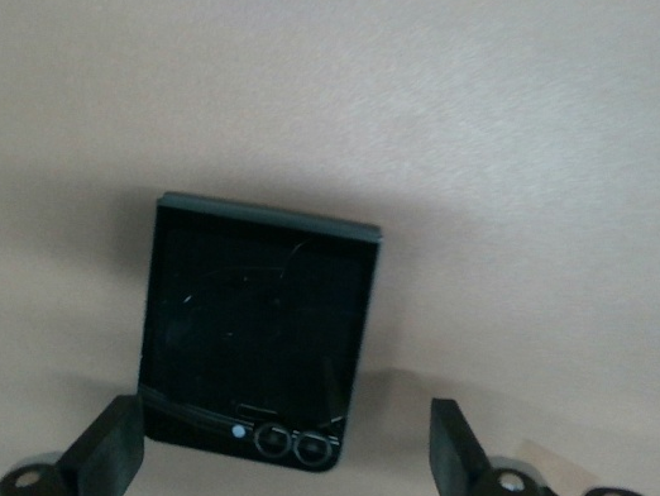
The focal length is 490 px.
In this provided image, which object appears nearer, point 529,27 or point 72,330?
point 529,27

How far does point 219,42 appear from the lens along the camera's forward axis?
160 mm

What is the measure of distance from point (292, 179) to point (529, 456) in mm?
128

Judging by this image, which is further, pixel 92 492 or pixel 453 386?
pixel 453 386

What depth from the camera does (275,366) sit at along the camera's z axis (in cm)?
15.7

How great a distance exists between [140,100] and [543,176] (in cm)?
13.8

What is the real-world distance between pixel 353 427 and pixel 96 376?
9.6 centimetres

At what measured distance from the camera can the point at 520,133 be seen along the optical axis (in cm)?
16.0

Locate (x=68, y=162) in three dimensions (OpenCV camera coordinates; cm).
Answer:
(-9.2, -3.0, 16.9)

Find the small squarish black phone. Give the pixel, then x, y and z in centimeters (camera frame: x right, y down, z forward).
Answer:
[257,330], at (-2.3, 2.6, 15.6)

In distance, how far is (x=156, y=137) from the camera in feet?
0.54

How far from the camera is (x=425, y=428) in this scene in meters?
0.18

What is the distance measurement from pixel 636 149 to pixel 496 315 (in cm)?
7.1

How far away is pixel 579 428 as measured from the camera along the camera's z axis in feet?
0.57

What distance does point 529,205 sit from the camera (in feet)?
0.54

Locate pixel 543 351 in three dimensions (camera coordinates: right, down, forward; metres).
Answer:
(0.073, 0.035, 0.170)

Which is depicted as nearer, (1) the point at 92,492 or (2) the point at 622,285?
(1) the point at 92,492

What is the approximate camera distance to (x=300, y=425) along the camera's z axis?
160 millimetres
